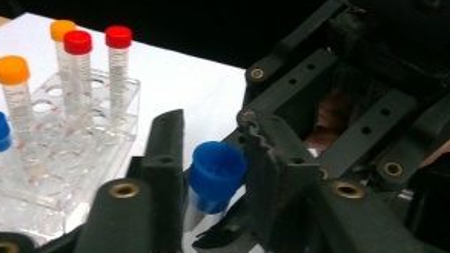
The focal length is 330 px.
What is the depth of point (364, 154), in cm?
11.0
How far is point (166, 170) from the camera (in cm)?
7.3
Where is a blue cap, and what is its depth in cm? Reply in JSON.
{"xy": [215, 172], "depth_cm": 9.8}
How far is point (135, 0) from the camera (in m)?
1.00
